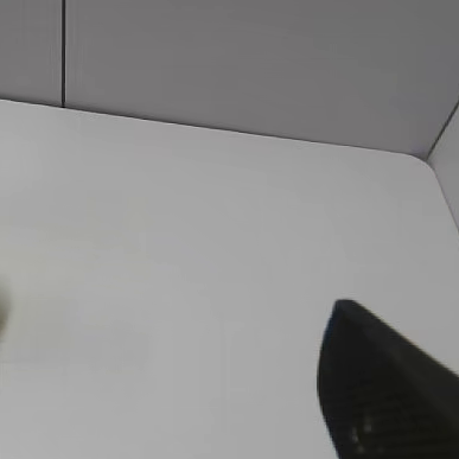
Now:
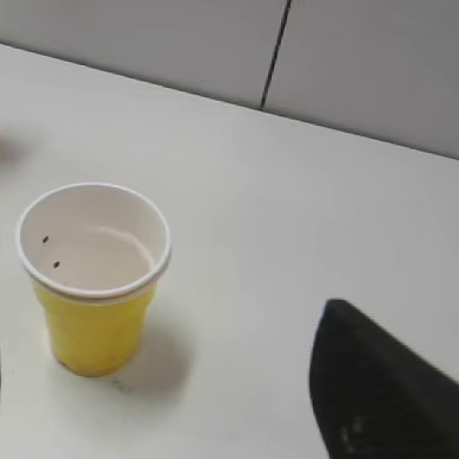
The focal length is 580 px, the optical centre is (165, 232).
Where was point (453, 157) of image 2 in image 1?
[214, 127]
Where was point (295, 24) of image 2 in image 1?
[71, 36]
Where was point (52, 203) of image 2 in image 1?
out of view
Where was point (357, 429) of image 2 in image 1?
on the gripper
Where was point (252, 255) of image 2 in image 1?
[56, 225]
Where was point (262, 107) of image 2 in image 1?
[63, 104]
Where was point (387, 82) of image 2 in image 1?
[151, 75]
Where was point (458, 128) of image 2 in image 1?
[211, 105]
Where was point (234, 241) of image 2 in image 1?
[41, 216]
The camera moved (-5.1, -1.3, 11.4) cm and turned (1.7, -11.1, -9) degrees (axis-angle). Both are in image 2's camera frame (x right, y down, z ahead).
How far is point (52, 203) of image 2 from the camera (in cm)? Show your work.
Same point in image 1: out of view, so can't triangulate
Depth: about 28.3 cm
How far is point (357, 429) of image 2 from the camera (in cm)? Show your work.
Same point in image 1: it moves with the camera, so can't triangulate
Depth: about 10.2 cm
